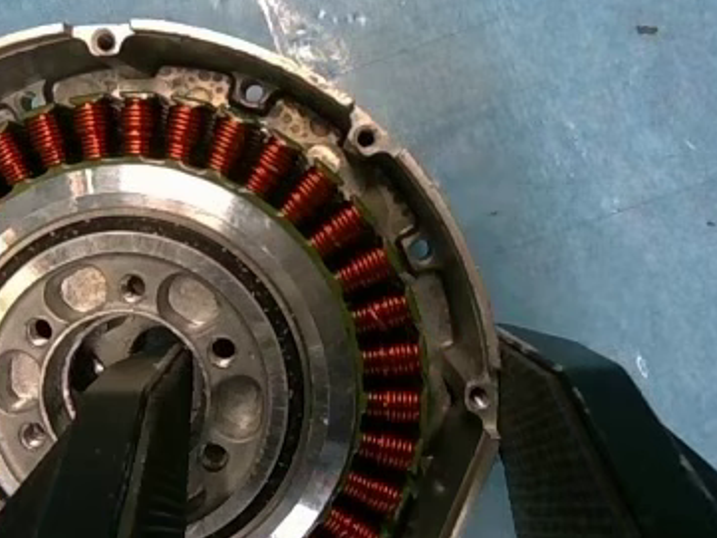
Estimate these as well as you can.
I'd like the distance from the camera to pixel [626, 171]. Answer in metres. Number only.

0.130

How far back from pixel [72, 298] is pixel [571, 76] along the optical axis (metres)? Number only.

0.022

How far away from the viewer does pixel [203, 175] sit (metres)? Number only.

0.106

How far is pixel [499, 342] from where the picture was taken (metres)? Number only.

0.108

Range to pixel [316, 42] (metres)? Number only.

0.131

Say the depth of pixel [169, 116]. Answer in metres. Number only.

0.106

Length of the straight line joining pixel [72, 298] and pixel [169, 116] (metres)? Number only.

0.029

